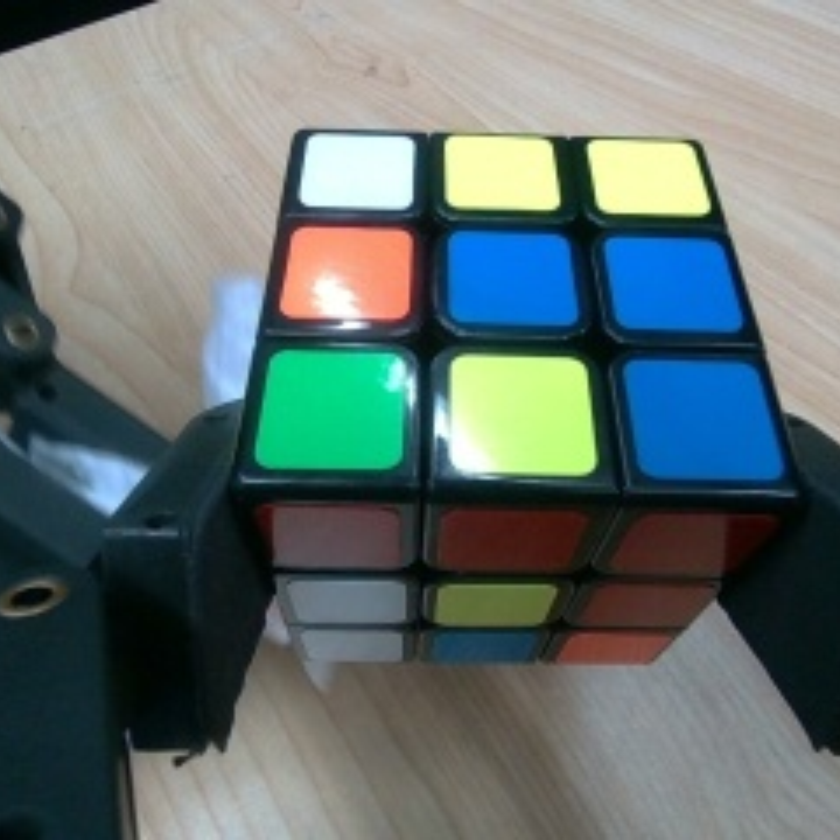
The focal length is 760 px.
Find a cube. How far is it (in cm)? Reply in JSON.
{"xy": [509, 323], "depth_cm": 7.4}
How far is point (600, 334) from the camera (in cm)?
7.4
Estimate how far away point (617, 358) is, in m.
0.072
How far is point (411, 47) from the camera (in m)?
0.345
